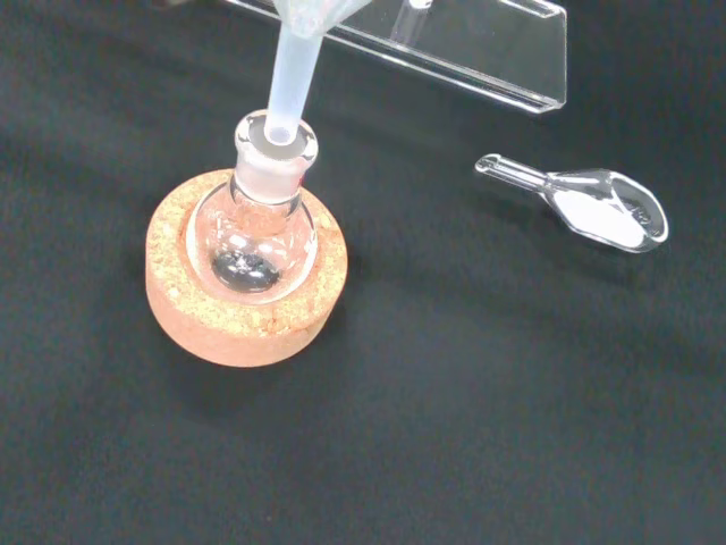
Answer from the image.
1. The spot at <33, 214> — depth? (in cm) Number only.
28.5
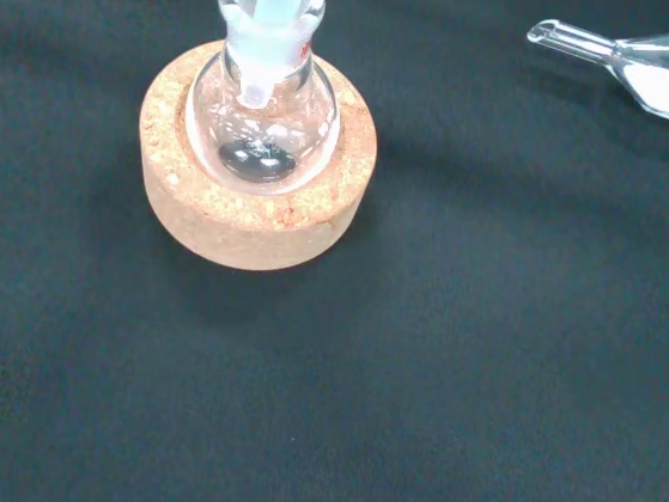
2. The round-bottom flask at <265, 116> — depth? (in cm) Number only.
22.5
